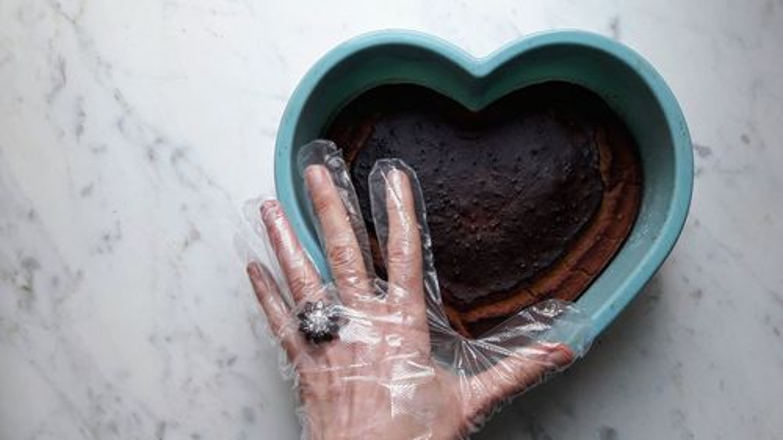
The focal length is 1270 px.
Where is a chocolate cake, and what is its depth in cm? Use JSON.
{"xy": [505, 188], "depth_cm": 72.1}
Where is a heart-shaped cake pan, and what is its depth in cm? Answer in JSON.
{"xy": [490, 88], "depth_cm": 71.1}
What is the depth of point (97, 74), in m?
0.76
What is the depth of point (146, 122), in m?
0.76
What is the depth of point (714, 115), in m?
0.74
